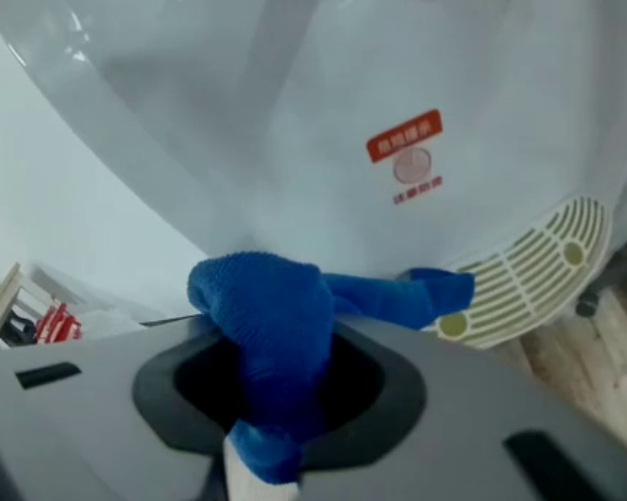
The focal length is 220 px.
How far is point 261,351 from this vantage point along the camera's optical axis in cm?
7.4

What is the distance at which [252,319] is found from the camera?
7.4 cm

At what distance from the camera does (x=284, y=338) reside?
0.076 metres

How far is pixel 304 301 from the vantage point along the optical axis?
8.1cm

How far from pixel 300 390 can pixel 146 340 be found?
0.058 meters

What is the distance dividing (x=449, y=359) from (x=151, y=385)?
90 millimetres

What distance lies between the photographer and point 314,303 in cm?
8.3

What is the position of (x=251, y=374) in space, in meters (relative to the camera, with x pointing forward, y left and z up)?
(0.075, 0.021, -0.046)

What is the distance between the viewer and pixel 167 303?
2.366ft

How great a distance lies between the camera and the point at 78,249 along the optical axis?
46.2 centimetres

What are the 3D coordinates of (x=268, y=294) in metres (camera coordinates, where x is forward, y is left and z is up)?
(0.077, 0.015, -0.016)

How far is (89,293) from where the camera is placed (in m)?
0.686

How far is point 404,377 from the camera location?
0.207 feet

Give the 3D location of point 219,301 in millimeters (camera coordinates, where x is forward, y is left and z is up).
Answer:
(76, 33, -20)
